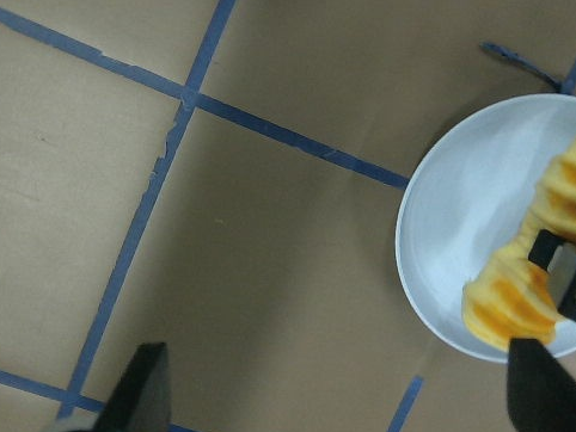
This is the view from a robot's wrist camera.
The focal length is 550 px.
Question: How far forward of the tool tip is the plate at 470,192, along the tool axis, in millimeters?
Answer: Estimated 253 mm.

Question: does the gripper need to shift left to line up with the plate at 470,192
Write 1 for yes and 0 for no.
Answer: 0

